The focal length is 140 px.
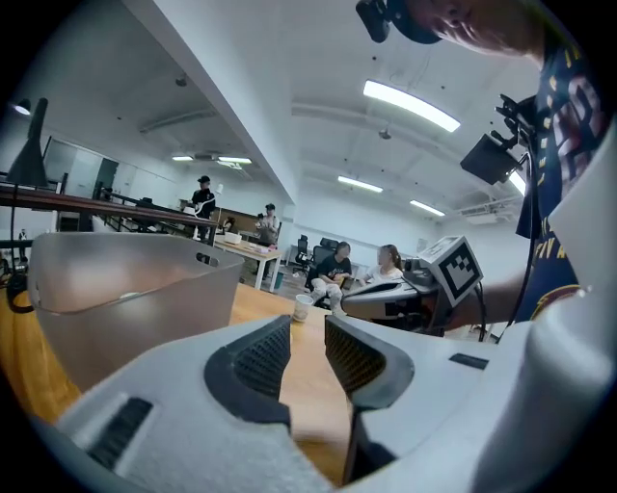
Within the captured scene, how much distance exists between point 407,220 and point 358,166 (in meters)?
2.869

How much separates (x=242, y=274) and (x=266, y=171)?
2.160 meters

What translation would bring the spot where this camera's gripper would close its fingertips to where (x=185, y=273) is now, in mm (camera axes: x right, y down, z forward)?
(-354, 27, 231)

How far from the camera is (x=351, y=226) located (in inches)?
194.31

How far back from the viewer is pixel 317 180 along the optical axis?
4939mm

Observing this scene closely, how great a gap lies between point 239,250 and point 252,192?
4.223 metres

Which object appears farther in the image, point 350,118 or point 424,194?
point 424,194

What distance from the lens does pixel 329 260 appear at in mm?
1989

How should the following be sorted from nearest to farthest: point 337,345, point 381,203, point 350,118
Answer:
point 337,345 < point 350,118 < point 381,203

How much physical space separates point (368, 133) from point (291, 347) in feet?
11.652

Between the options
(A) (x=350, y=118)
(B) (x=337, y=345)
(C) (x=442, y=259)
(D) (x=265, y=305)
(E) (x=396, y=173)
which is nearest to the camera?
(B) (x=337, y=345)

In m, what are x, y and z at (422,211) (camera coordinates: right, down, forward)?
(4.365, -1.304, 4.553)

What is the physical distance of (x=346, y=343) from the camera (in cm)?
7.9

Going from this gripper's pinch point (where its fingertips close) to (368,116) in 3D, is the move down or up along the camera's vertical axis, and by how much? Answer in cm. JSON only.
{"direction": "up", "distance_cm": 235.1}

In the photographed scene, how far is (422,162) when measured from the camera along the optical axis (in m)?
2.536

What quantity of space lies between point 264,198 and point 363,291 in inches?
216.89

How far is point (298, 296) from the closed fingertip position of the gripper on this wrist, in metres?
0.492

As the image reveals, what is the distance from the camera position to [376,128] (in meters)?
2.107

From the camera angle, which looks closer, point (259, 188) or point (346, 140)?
point (346, 140)

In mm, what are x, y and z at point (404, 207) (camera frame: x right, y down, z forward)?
(3588, -1415, 4672)

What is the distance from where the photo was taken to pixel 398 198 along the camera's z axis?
4.605 metres

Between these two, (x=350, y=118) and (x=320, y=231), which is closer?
(x=350, y=118)

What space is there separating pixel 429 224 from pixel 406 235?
3.997 ft

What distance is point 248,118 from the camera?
1315 millimetres

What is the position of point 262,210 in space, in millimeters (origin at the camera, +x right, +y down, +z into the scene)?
(-1634, -1317, 5179)

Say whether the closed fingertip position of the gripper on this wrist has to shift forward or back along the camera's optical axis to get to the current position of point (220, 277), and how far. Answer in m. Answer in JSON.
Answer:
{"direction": "forward", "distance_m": 0.122}

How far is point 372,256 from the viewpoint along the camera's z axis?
16.080 feet
